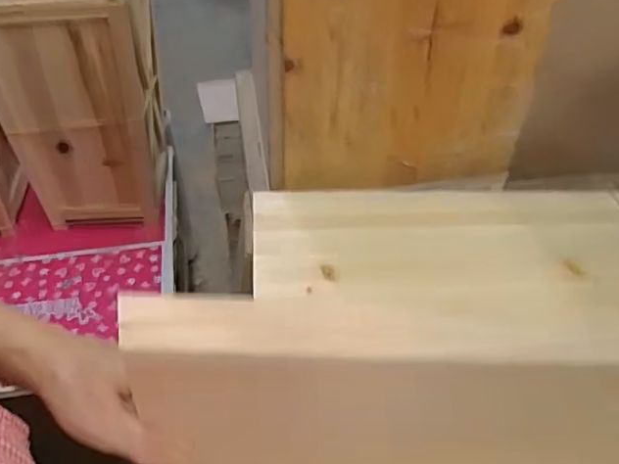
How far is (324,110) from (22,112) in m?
0.520

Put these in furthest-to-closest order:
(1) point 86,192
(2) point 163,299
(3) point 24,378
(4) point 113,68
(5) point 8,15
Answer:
1. (1) point 86,192
2. (4) point 113,68
3. (5) point 8,15
4. (3) point 24,378
5. (2) point 163,299

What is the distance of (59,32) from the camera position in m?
0.762

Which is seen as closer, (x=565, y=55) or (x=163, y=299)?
(x=163, y=299)

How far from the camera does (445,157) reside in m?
0.687

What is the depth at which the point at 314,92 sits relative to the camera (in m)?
0.624

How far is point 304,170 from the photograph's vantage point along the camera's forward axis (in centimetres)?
69.8

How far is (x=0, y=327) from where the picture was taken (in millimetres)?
336

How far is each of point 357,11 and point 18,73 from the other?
54.1 centimetres

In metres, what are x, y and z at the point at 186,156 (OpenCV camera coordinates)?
(-0.456, -0.284, 2.009)

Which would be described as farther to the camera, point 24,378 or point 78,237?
point 78,237

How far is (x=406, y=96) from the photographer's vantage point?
0.643 m

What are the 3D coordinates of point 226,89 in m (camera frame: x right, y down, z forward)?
(-0.181, -0.310, 1.181)

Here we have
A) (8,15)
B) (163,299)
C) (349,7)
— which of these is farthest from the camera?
(8,15)

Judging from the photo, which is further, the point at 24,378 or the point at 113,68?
the point at 113,68

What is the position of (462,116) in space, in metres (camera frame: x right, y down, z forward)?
(0.172, -0.135, 0.662)

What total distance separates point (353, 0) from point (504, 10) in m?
0.159

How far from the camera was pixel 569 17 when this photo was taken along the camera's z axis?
662 millimetres

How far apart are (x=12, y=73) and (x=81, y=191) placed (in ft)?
0.826

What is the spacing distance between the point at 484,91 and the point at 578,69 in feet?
0.463

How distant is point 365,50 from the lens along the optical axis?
604 mm

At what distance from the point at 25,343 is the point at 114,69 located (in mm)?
590

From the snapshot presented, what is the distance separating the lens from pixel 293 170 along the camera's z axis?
703 mm
